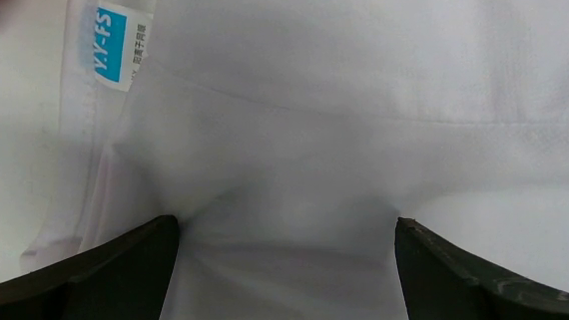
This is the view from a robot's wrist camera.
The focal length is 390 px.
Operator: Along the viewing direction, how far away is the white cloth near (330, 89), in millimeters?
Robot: 134 millimeters
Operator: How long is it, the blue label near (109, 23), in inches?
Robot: 0.8 inches
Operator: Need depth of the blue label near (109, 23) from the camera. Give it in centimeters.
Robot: 12.2 centimeters
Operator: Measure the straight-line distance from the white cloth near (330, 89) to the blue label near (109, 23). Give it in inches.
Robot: 2.9 inches
